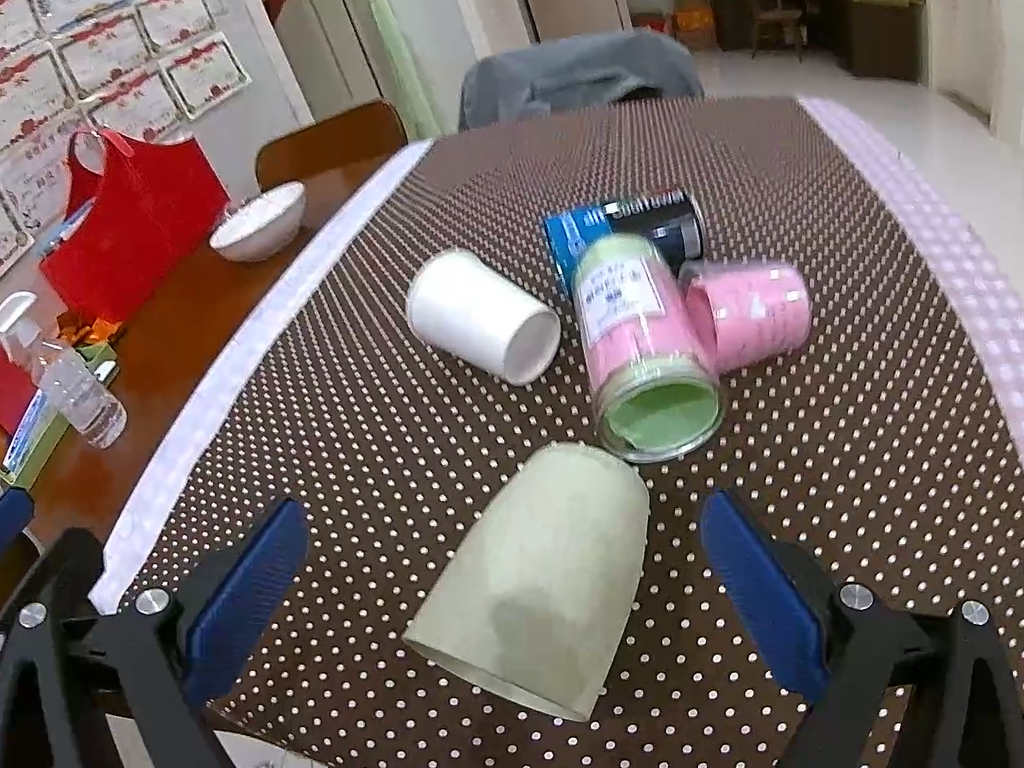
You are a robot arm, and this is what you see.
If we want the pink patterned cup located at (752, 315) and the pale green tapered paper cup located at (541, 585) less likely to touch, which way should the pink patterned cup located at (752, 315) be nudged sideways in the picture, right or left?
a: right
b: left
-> a: right
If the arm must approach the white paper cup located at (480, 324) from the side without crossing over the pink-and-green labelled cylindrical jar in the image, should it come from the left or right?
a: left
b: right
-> a: left
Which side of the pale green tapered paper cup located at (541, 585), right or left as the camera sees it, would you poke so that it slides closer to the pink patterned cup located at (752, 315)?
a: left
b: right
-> a: left
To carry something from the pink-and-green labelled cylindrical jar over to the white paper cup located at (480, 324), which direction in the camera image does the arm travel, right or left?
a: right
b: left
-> b: left
